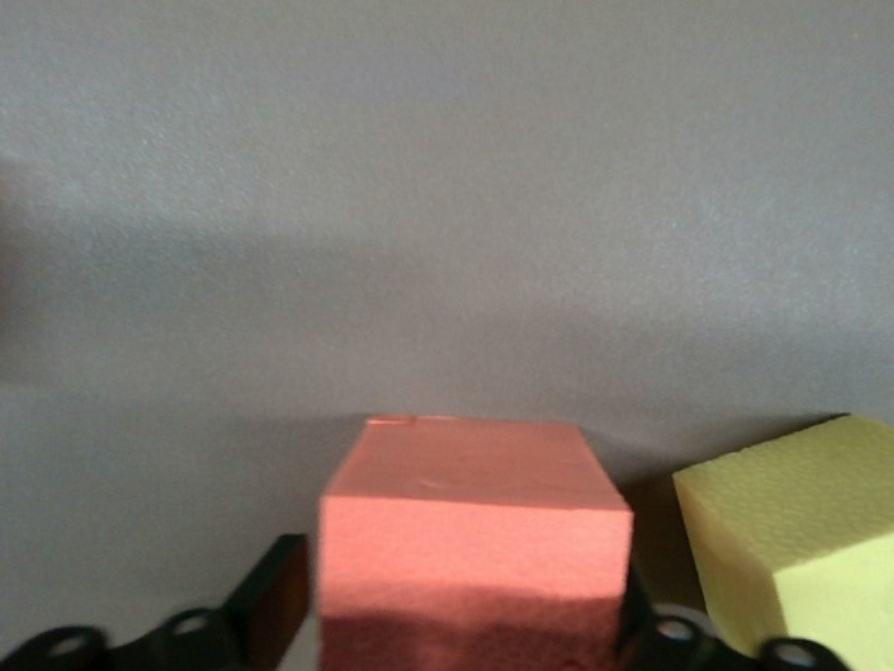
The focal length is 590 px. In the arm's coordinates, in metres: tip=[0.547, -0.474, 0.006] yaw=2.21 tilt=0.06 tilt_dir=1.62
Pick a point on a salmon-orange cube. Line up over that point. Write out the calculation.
Salmon-orange cube: pixel (472, 569)
Spot straight below the gripper: (450, 577)
Offset right in the image: about 0.006 m
Offset up in the image: about 0.029 m
Image right, in the arm's axes = (cos(yaw), sin(yaw)) = (cos(2.21), sin(2.21)) = (-0.597, 0.803)
Image up, in the arm's axes = (-sin(yaw), cos(yaw)) = (-0.803, -0.597)
Move = offset right * image right + offset up * image up = 0.006 * (-0.597, 0.803) + 0.029 * (-0.803, -0.597) = (-0.027, -0.012) m
New position = tip + move = (0.547, -0.474) + (-0.027, -0.012) = (0.520, -0.486) m
Distance to move = sqrt((-0.027)^2 + (-0.012)^2) = 0.030 m
Lined up to begin with (within 0.02 m)? 0.030 >= 0.02, so no
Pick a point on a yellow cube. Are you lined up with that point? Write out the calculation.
Yellow cube: pixel (845, 552)
Spot straight below the gripper: (450, 577)
Offset right in the image: about 0.082 m
Offset up in the image: about 0.026 m
Image right, in the arm's axes = (cos(yaw), sin(yaw)) = (cos(2.21), sin(2.21)) = (-0.597, 0.803)
Image up, in the arm's axes = (-sin(yaw), cos(yaw)) = (-0.803, -0.597)
Move = offset right * image right + offset up * image up = 0.082 * (-0.597, 0.803) + 0.026 * (-0.803, -0.597) = (-0.070, 0.050) m
New position = tip + move = (0.547, -0.474) + (-0.070, 0.050) = (0.477, -0.424) m
Distance to move = sqrt((-0.070)^2 + 0.050^2) = 0.086 m
Lined up (within 0.02 m)? 0.086 >= 0.02, so no
